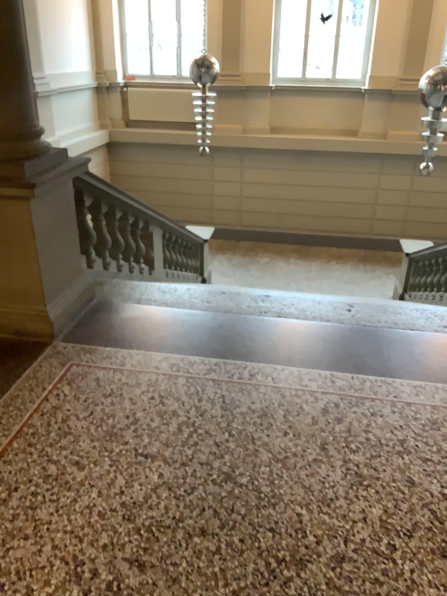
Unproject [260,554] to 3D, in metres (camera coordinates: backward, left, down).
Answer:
(-1.62, -0.12, 0.85)

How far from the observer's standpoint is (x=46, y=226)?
2.60 meters

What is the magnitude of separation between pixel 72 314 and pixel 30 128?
1063 millimetres

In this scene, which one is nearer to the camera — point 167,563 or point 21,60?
point 167,563

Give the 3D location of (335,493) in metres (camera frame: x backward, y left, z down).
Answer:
(-1.85, -0.42, 0.75)

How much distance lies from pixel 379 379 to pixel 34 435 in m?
1.64

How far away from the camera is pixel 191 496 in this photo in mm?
1827

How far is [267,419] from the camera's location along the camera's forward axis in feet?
7.29

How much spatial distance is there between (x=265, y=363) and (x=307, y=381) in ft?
0.84

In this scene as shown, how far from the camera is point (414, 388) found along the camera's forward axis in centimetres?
243

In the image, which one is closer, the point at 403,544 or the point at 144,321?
the point at 403,544

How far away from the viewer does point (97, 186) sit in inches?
146

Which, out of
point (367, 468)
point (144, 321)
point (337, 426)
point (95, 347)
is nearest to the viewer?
point (367, 468)

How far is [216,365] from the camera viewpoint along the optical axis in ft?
8.55

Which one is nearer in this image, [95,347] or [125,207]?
[95,347]

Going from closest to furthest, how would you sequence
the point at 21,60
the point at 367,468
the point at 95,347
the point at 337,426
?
the point at 367,468 < the point at 337,426 < the point at 21,60 < the point at 95,347

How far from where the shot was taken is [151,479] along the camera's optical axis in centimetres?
189

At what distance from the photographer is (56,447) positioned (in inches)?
80.3

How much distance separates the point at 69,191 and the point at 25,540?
6.14 ft

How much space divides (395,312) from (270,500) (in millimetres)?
1720

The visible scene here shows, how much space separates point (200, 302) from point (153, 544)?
69.6 inches

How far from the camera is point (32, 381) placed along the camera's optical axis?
244 cm

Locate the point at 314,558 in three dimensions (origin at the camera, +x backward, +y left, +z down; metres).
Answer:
(-1.60, -0.29, 0.86)
